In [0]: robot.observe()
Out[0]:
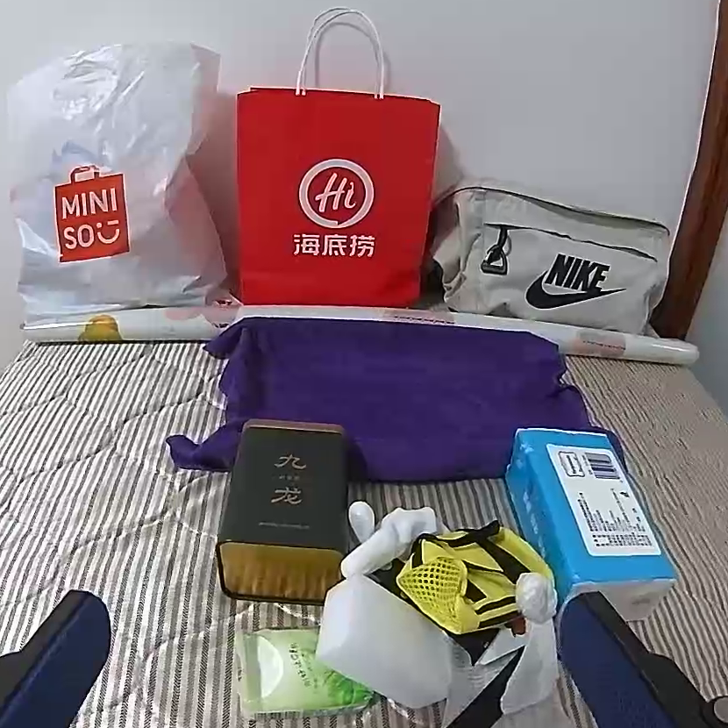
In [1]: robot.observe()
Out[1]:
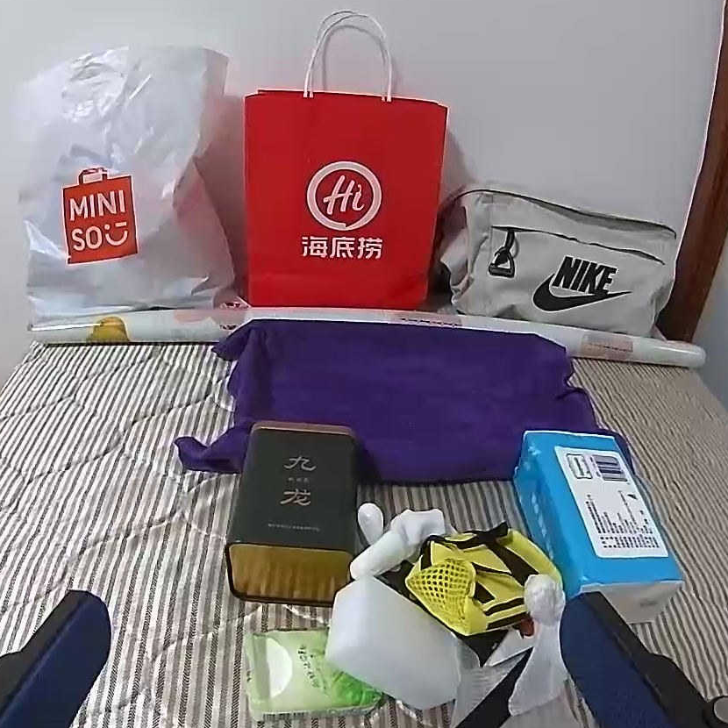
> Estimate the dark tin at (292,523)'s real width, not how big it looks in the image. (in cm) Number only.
7.7
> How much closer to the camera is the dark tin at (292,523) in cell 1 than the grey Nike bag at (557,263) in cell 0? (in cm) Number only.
28.5
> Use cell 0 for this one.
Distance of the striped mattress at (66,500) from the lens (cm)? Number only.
40.4
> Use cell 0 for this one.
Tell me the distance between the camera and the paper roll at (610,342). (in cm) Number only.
63.2
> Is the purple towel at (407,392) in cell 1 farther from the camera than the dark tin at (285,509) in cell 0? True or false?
True
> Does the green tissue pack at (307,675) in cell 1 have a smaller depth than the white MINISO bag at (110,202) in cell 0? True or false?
True
